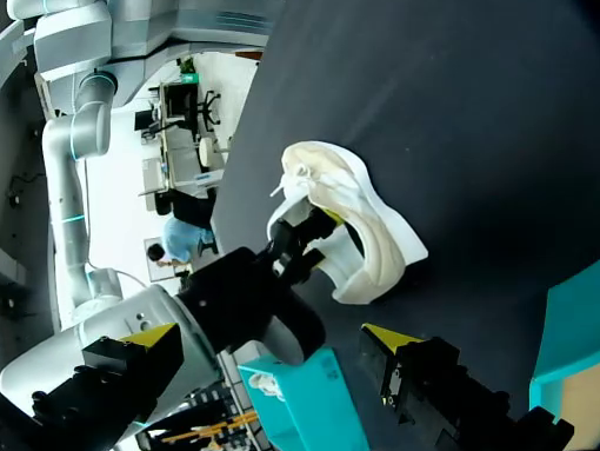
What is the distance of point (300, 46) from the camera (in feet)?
1.283

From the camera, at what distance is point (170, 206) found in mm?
2005

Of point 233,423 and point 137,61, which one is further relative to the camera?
point 233,423

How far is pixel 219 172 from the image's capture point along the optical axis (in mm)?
3217

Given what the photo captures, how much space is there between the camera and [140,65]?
519 millimetres

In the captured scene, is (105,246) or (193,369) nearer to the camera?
(193,369)

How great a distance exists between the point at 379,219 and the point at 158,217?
366.1cm

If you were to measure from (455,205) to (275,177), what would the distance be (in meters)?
0.409

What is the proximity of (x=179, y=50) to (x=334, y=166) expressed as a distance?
752mm

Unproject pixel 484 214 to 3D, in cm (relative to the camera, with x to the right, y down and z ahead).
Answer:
(19.6, -1.3, 21.1)

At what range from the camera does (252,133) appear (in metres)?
0.626

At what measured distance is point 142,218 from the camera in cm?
311.8

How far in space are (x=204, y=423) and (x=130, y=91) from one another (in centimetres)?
259.2

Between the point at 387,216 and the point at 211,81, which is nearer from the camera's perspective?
the point at 387,216

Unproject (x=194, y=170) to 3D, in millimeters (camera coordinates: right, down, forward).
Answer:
(-1697, -921, 3736)

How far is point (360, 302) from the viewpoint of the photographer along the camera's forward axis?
0.871ft

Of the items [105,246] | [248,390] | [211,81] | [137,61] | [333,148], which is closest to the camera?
[333,148]

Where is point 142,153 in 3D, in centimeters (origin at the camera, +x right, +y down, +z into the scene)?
(-267.7, -128.6, 356.1)

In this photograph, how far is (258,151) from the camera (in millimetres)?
617

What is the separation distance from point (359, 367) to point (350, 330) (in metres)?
0.082

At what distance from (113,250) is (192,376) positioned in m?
3.590

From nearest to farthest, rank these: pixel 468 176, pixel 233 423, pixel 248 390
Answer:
pixel 468 176 < pixel 248 390 < pixel 233 423

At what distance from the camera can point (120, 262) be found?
8.890 ft
